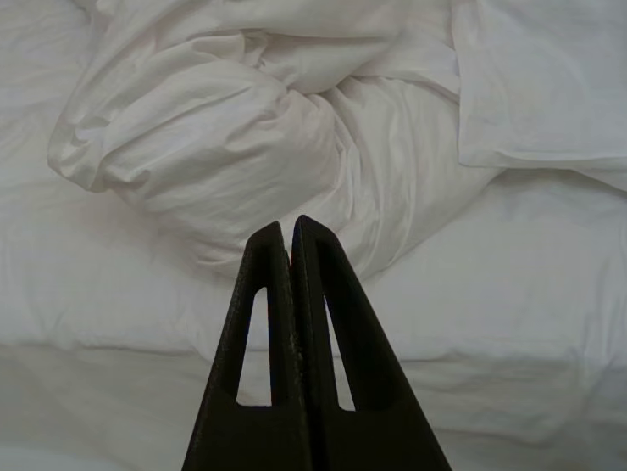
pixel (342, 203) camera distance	42.8cm.
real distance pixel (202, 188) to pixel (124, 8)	13.8cm.
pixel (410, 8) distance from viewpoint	50.0cm.
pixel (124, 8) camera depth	37.7cm.
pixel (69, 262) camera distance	46.5cm.
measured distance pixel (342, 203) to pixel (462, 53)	18.9cm.
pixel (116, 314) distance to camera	44.4cm.
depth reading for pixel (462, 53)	51.2cm.
